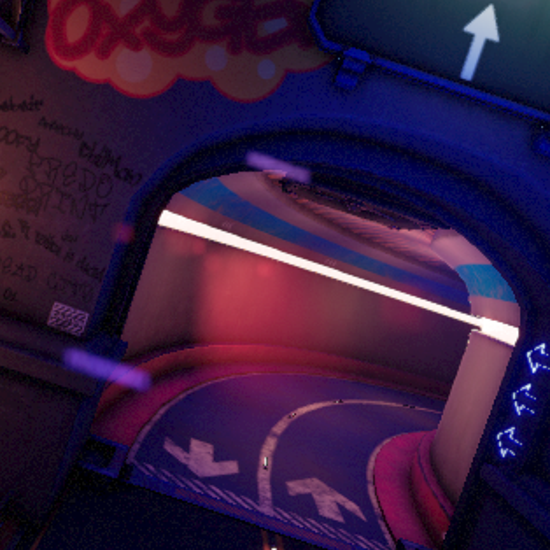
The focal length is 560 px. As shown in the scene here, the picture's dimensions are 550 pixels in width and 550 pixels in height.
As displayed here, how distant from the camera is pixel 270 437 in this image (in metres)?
26.9

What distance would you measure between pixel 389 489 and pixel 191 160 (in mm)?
17403

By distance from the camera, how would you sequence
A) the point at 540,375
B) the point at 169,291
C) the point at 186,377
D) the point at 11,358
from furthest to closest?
the point at 186,377 > the point at 169,291 > the point at 540,375 > the point at 11,358

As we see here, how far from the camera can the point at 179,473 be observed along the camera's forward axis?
63.6ft

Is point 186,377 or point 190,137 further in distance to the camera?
point 186,377

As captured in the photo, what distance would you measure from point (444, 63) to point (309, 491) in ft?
53.0

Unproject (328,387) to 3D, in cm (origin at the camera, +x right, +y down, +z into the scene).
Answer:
(363, 829, 4289)

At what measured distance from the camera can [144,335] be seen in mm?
26552

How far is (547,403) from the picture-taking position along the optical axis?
17.6 metres

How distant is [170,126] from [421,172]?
7506 mm

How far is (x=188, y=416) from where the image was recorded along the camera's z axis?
2542cm

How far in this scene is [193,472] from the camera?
1994 cm

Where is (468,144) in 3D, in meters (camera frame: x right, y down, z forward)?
(4.55, -3.19, 14.13)

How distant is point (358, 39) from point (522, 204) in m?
6.63

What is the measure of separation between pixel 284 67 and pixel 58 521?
12724mm

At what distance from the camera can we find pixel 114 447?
1840 centimetres

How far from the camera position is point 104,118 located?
13085 mm

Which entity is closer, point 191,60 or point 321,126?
point 191,60

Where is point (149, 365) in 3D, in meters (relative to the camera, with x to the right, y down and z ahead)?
(-6.28, 4.37, 27.04)

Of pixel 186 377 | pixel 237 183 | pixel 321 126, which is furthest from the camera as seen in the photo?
pixel 186 377

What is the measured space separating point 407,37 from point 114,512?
14383mm

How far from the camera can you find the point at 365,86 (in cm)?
1374

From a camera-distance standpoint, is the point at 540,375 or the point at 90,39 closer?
the point at 90,39
